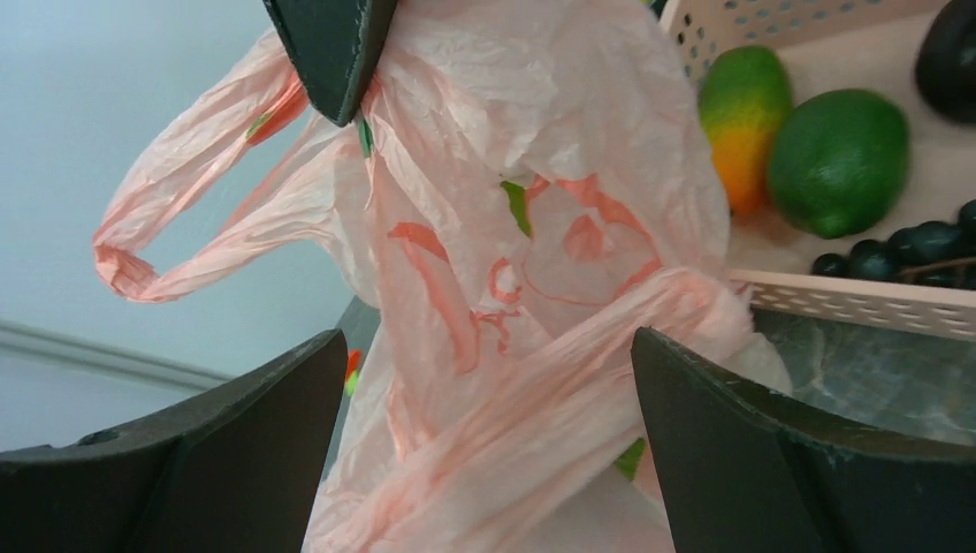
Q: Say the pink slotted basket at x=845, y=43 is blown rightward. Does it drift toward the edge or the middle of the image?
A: the edge
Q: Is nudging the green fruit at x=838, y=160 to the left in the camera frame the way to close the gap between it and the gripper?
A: yes
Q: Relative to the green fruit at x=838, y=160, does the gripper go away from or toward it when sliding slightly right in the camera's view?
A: toward
